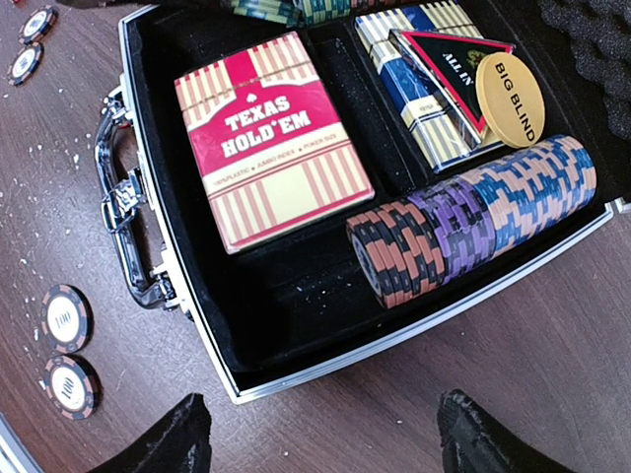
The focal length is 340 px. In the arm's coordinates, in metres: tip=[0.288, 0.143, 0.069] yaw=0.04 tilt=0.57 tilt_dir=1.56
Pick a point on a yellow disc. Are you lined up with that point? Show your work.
Yellow disc: at (507, 88)
Spot straight below the gripper: (323, 386)
Gap right in the picture ≈ 0.087 m
Gap up in the picture ≈ 0.126 m
Picture right, in the arm's axes = (cos(yaw), sin(yaw)) = (cos(0.04), sin(0.04)) = (0.999, 0.040)
Picture up, in the arm's axes = (-sin(yaw), cos(yaw)) = (-0.040, 0.999)
Move = gap right * picture right + gap up * picture up = 0.087 * (0.999, 0.040) + 0.126 * (-0.040, 0.999) = (0.082, 0.129) m
New position = tip + move = (0.288, 0.143) + (0.082, 0.129) = (0.370, 0.272) m
Distance to move = sqrt(0.082^2 + 0.129^2) = 0.153 m
Lined up (within 0.02 m)? 0.153 >= 0.02, so no
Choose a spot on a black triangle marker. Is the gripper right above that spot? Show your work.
Black triangle marker: at (450, 58)
Spot straight below the gripper: (323, 386)
Gap right in the picture ≈ 0.061 m
Gap up in the picture ≈ 0.141 m
Picture right, in the arm's axes = (cos(yaw), sin(yaw)) = (cos(0.04), sin(0.04)) = (0.999, 0.040)
Picture up, in the arm's axes = (-sin(yaw), cos(yaw)) = (-0.040, 0.999)
Move = gap right * picture right + gap up * picture up = 0.061 * (0.999, 0.040) + 0.141 * (-0.040, 0.999) = (0.055, 0.143) m
New position = tip + move = (0.288, 0.143) + (0.055, 0.143) = (0.343, 0.286) m
Distance to move = sqrt(0.055^2 + 0.143^2) = 0.153 m
Lined up (within 0.02 m)? 0.153 >= 0.02, so no
